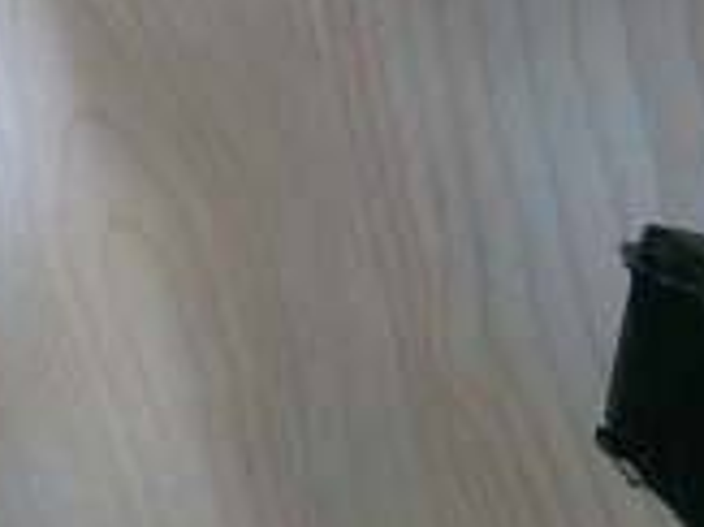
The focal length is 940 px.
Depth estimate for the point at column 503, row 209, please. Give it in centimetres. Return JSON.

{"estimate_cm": 19.1}

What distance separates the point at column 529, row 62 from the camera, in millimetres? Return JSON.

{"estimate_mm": 183}

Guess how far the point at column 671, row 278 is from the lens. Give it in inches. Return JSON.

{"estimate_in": 3.9}

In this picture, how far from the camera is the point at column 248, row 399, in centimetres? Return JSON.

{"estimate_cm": 19.2}

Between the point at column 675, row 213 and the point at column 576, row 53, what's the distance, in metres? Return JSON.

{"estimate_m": 0.039}

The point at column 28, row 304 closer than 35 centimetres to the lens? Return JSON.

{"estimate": true}

